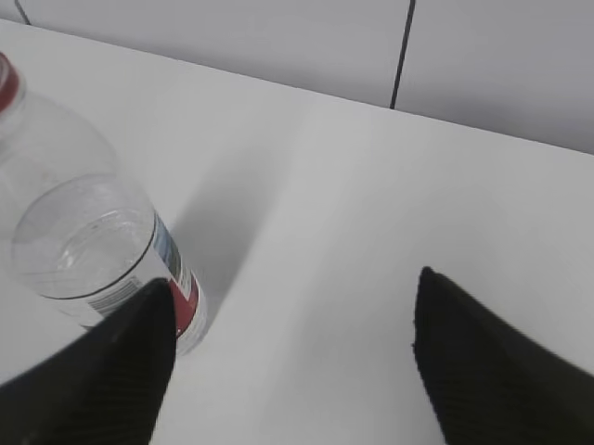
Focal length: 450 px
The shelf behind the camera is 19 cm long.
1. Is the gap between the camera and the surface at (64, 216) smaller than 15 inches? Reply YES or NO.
YES.
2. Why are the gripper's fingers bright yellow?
The gripper's fingers are actually black or very dark, not yellow.
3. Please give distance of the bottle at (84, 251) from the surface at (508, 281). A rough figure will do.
11 inches.
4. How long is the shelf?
19 cm
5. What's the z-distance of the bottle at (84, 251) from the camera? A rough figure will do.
7 inches.
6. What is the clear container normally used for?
holding liquid
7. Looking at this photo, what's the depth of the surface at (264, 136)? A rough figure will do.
16 inches.
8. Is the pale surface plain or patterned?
plain
